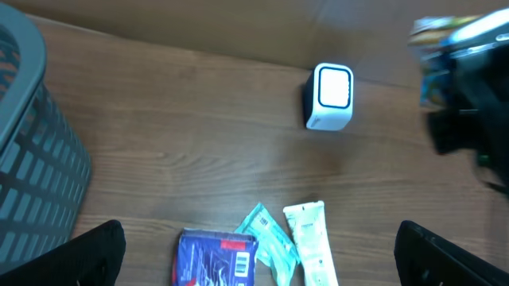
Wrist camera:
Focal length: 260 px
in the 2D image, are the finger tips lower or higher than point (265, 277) higher
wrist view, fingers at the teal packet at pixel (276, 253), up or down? down
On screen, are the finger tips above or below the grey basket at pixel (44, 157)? below
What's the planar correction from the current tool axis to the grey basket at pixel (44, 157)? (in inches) left by 9.0, down by 2.5
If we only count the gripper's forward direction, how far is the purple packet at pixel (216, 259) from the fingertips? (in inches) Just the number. 7.6
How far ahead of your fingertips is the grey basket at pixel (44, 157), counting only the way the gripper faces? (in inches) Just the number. 6.8
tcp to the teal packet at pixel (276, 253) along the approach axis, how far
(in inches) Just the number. 9.3
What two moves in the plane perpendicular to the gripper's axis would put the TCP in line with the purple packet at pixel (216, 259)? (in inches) left by 2.3, down by 9.7
